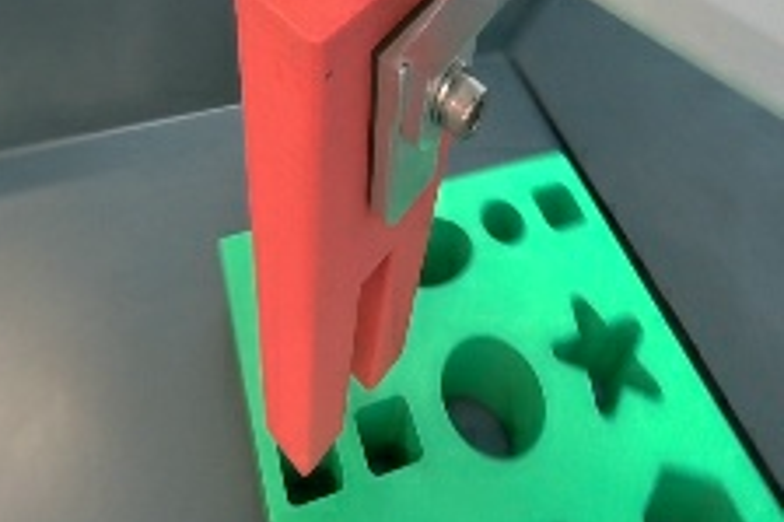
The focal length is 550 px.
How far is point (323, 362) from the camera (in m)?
0.174
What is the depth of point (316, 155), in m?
0.120
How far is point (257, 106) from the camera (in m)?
0.122
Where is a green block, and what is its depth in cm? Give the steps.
Location: (544, 499)
Edges: (263, 496), (722, 415)
Size in pixels = √((722 - 263)² + (496 - 415)²) = 466 px
Actual size ≈ 23.3 cm
Depth = focal length · actual size / size in pixels = 550 · 23.3 / 466 = 27.5 cm
